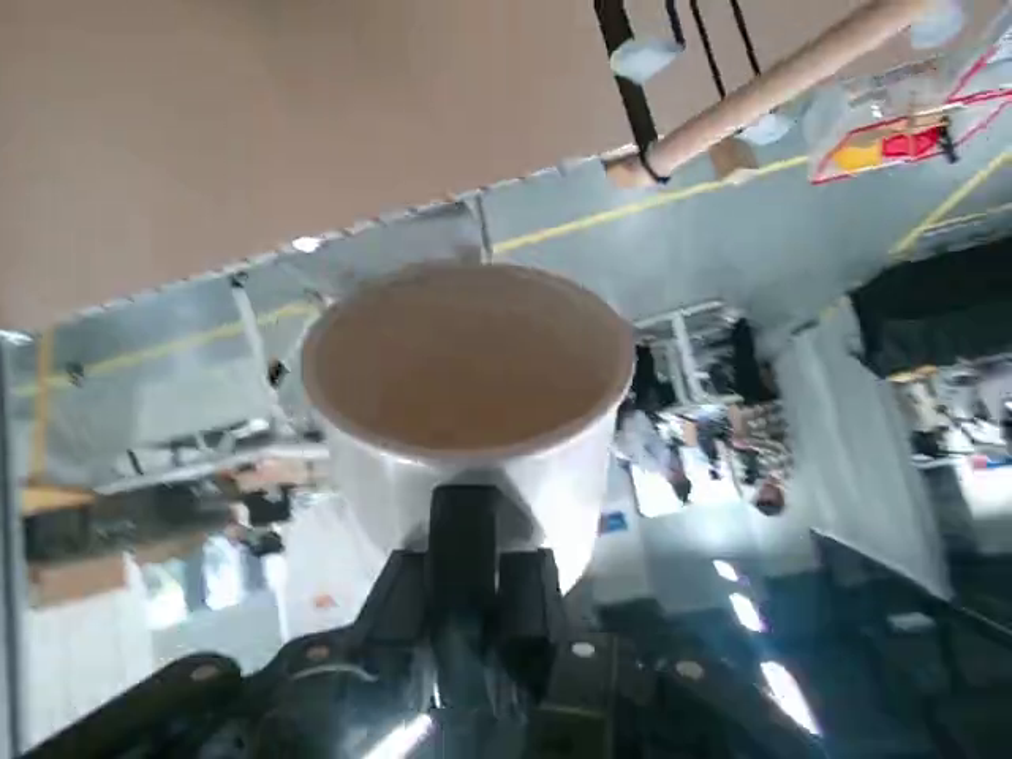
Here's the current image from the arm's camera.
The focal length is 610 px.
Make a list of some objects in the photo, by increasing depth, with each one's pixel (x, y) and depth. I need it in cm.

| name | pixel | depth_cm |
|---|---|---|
| wooden rod | [804, 67] | 21.7 |
| black cloth | [264, 508] | 252.3 |
| black cloth | [946, 309] | 440.4 |
| black cloth | [750, 383] | 523.4 |
| black cloth | [922, 443] | 530.8 |
| white curtain | [849, 437] | 547.4 |
| black cloth | [709, 430] | 551.8 |
| black cloth | [748, 457] | 578.4 |

